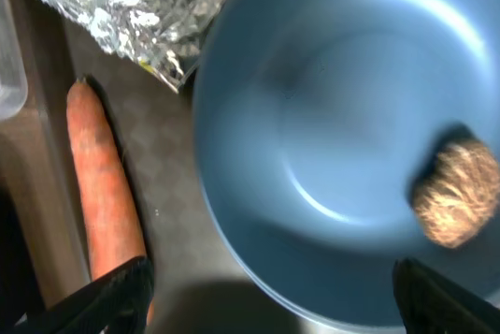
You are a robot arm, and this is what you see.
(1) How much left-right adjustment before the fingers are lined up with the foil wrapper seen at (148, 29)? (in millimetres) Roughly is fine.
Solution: 63 mm left, roughly.
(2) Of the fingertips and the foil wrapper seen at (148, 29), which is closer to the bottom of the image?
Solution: The fingertips are nearer the bottom of the image than the foil wrapper seen at (148, 29).
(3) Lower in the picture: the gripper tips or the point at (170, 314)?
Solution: In the picture, the point at (170, 314) appears lower than the gripper tips.
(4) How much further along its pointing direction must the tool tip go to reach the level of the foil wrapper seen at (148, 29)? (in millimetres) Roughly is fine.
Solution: About 93 mm along the axis.
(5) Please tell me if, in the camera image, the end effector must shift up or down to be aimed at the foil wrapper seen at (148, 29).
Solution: Up, in its own frame.
